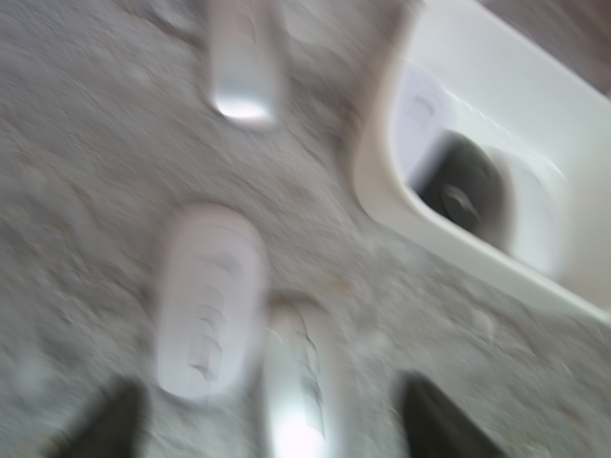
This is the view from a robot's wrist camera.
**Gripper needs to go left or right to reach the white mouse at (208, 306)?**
Left, no doubt.

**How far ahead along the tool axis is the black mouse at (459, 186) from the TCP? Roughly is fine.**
16 centimetres or so.

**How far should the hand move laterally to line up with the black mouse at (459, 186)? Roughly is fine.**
Just about 13 centimetres right.

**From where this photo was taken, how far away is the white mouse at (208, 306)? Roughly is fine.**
Roughly 18 centimetres from the viewpoint.

